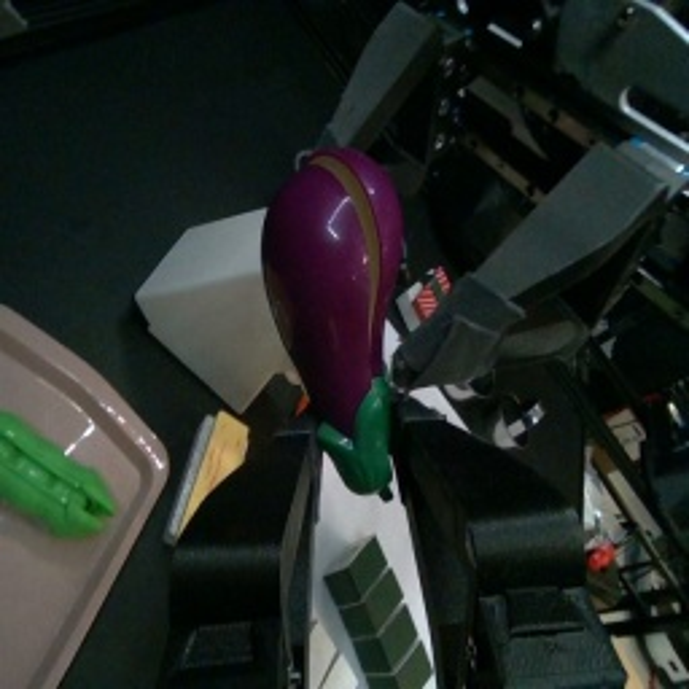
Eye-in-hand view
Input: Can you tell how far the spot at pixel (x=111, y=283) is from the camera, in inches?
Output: Depth: 13 inches.
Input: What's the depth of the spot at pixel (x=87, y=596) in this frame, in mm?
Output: Maybe 244 millimetres.
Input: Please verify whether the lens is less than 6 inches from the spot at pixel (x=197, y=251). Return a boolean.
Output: false
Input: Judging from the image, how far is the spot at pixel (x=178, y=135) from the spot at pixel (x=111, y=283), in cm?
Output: They're about 15 centimetres apart.
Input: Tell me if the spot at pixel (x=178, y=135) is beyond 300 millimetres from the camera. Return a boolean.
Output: true
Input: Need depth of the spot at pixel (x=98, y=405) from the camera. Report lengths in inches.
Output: The depth is 11 inches.
